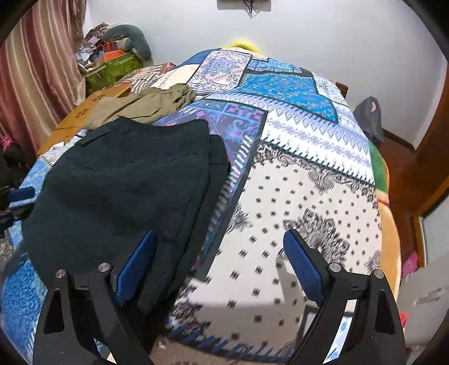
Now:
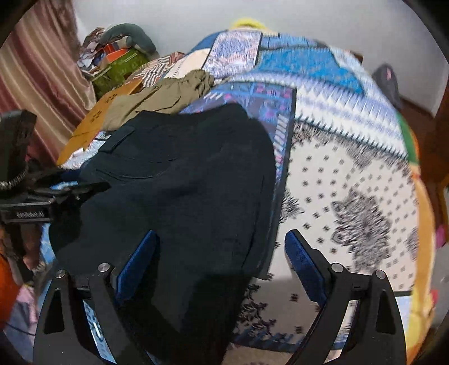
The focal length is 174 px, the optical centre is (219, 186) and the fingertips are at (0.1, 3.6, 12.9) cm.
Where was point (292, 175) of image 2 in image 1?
[247, 191]
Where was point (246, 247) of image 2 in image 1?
[181, 249]
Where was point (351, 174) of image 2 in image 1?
[309, 196]
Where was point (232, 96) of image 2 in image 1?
[205, 113]
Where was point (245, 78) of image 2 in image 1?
[221, 97]
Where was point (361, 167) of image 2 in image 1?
[321, 190]
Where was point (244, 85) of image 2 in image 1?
[218, 103]
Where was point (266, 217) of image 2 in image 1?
[207, 225]
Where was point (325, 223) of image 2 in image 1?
[274, 238]
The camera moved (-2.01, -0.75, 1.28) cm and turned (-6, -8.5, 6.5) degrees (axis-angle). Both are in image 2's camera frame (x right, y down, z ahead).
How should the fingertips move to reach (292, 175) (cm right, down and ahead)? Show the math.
In image 1: (247, 191)
Lens distortion: too large to triangulate
Depth by eye ~ 17.6 cm
Right of the camera ~ 7.9 cm
Down from the camera ~ -1.2 cm
Offset = (right, down, depth) - fingertips = (7.9, -1.2, 17.6) - (0.1, 3.6, 12.9) = (7.8, -4.8, 4.7) cm
Is that point where the fingertips would close? no
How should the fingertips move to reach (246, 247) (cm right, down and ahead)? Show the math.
In image 1: (181, 249)
Lens distortion: too large to triangulate
Depth by eye ~ 11.1 cm
Right of the camera ~ 1.8 cm
Down from the camera ~ 4.1 cm
Offset = (right, down, depth) - fingertips = (1.8, 4.1, 11.1) - (0.1, 3.6, 12.9) = (1.7, 0.5, -1.8) cm
Is that point where the fingertips would close? yes
